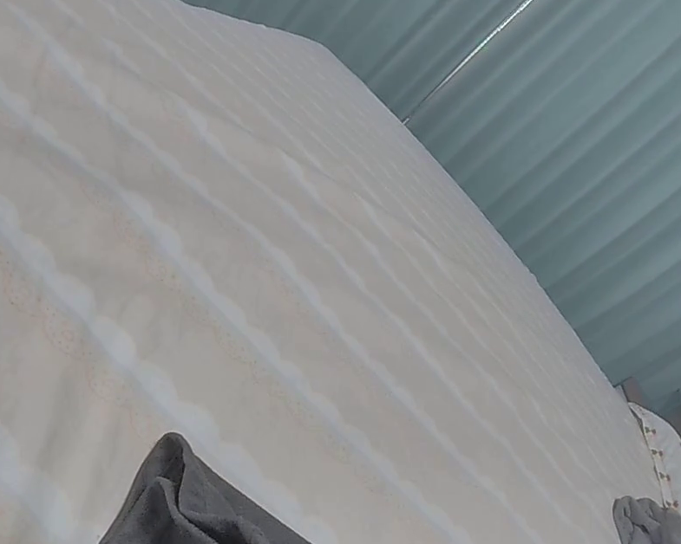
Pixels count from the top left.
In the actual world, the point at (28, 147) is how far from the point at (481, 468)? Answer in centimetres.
They're about 42.2 cm apart.

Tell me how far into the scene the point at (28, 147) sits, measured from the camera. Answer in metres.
It's 0.224 m away.

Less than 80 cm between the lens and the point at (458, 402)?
yep

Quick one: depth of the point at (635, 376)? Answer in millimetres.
Looks like 1696 mm.

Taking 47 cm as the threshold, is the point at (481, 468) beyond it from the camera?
nope

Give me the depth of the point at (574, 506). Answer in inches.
19.6 in or so.

